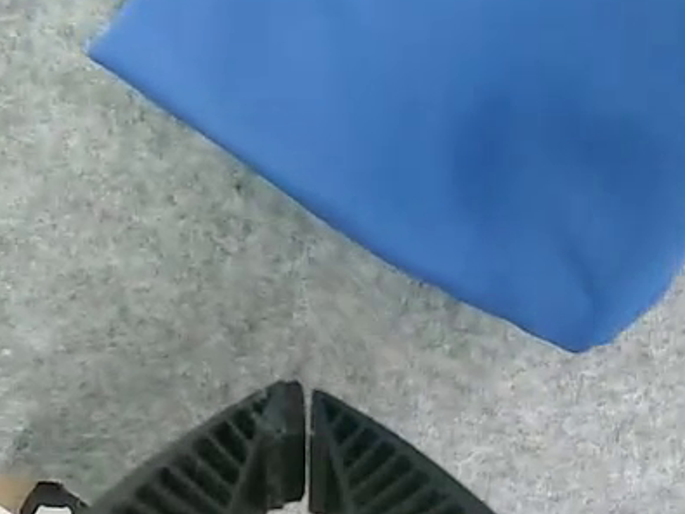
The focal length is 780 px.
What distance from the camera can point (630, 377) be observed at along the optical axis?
266 millimetres

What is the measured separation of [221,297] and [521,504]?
0.429 ft

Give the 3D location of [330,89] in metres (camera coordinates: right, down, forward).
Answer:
(-0.003, -0.040, 0.189)

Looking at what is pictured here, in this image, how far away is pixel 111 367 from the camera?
0.246m

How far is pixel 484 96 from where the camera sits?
0.185m

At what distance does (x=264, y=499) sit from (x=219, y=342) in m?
0.130

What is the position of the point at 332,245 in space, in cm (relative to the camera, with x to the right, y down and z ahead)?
(-0.3, -0.3, 24.2)

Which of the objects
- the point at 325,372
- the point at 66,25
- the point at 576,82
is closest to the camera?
the point at 576,82

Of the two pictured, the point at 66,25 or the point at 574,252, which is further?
the point at 66,25

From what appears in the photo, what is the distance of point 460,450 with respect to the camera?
0.874 ft

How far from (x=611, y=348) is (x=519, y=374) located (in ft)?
0.106

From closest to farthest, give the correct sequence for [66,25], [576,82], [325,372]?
[576,82]
[66,25]
[325,372]

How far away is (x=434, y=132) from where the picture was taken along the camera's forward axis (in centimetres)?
18.9

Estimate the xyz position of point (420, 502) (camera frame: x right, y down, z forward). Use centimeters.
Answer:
(1.0, 3.3, 10.2)

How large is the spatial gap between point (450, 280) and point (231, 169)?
77mm

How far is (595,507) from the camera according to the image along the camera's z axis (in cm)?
27.9

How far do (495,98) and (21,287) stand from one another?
0.149m

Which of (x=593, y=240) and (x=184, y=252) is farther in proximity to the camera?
(x=184, y=252)

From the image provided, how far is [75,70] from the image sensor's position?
0.725 feet

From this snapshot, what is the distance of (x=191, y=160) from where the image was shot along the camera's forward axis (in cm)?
23.1

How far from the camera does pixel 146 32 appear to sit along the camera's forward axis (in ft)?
0.606
